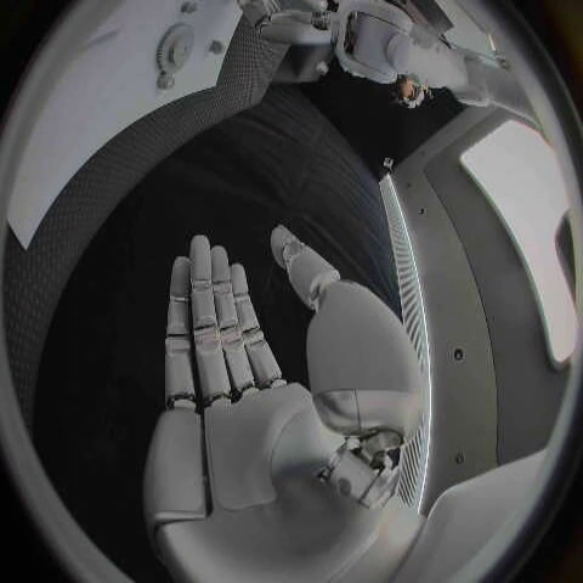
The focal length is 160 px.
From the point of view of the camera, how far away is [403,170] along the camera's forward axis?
2.202 meters

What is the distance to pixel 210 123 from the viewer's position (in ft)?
1.008
